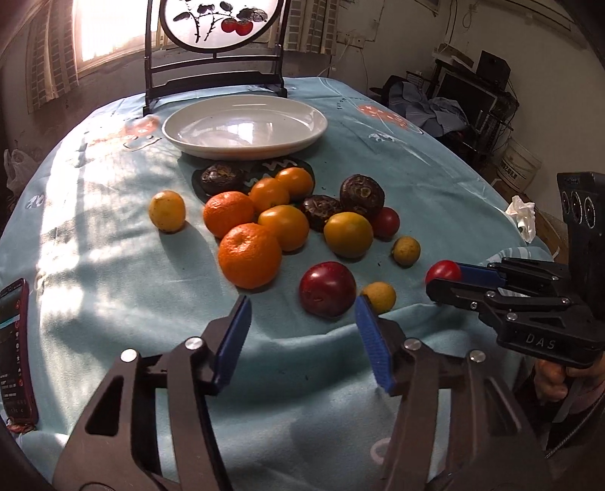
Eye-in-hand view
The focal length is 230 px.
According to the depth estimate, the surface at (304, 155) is 30.8 centimetres from the camera.
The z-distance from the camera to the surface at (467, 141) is 85.4 centimetres.
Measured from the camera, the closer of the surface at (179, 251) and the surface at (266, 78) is the surface at (179, 251).
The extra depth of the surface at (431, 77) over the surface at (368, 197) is 99.8 centimetres.
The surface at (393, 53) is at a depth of 107.1 centimetres.
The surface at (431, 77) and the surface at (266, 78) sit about 146.4 centimetres from each other.
